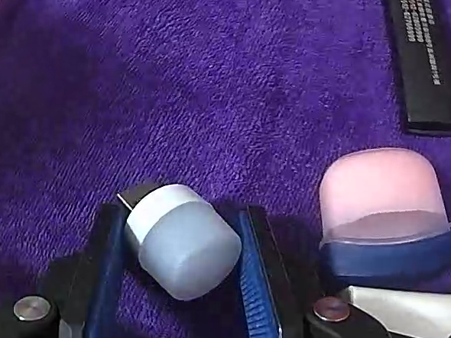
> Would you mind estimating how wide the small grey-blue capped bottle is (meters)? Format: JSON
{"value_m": 0.03}
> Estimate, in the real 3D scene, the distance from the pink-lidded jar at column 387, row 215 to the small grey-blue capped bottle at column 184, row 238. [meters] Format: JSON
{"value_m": 0.05}
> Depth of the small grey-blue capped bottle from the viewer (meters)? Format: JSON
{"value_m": 0.10}
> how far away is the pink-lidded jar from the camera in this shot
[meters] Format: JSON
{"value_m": 0.11}
